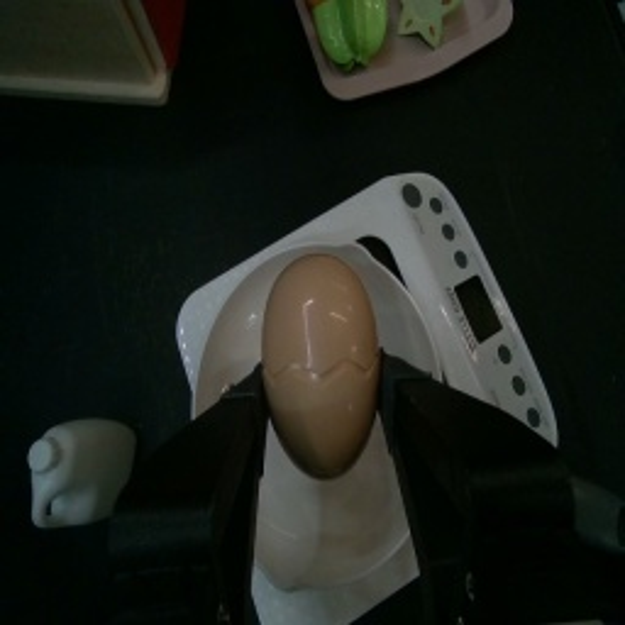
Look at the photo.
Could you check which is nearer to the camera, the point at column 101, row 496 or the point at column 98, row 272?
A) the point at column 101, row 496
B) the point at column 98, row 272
A
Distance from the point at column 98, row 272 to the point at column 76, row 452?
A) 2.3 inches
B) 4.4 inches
B
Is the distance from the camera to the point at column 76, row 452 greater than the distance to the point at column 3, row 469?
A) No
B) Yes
A
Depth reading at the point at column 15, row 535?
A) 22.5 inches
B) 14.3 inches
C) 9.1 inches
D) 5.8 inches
C
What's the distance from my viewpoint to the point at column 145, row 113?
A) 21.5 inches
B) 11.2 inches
B
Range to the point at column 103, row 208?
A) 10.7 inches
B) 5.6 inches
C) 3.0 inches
A
